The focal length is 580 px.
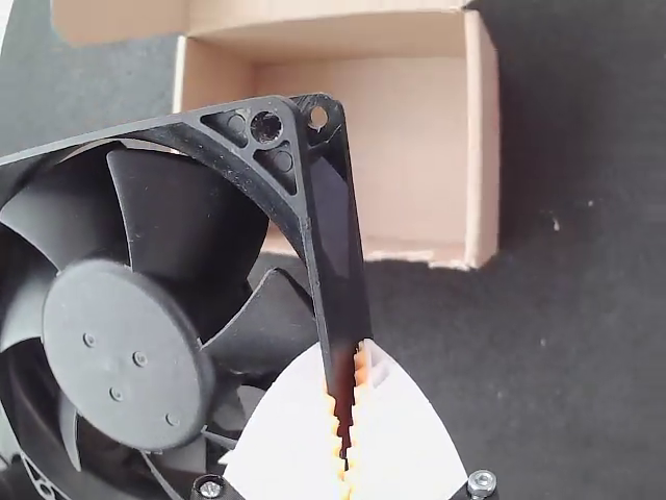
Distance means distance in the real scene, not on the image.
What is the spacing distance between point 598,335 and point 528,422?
0.073m

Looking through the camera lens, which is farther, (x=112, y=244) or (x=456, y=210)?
(x=456, y=210)

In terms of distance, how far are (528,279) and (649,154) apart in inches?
4.50

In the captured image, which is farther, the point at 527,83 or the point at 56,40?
the point at 56,40

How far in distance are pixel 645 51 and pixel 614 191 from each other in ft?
0.321

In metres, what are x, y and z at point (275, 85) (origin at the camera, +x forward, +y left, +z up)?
(0.389, 0.047, 0.125)

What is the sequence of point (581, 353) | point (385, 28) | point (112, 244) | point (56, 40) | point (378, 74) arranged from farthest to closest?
point (56, 40) > point (378, 74) > point (581, 353) > point (385, 28) > point (112, 244)

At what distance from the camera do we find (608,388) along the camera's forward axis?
320 millimetres

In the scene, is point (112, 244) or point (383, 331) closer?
point (112, 244)

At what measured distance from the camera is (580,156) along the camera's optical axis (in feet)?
1.042

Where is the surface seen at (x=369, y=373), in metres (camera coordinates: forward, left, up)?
(0.130, -0.007, -0.025)

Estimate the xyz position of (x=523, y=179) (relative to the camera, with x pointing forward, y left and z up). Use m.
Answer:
(0.333, -0.112, 0.051)

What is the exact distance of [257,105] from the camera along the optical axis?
11.4cm

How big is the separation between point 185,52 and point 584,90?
0.245 metres

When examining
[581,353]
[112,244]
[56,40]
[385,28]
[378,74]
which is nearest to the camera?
[112,244]

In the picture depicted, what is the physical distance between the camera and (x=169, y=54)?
0.425m

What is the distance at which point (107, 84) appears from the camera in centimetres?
45.2

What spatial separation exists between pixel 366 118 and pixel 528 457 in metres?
0.249

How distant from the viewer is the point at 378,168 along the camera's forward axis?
366 millimetres

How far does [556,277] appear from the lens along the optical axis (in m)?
0.330

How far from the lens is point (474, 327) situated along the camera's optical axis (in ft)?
1.153

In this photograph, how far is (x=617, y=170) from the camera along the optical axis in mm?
309

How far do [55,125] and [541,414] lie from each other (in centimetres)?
49.7
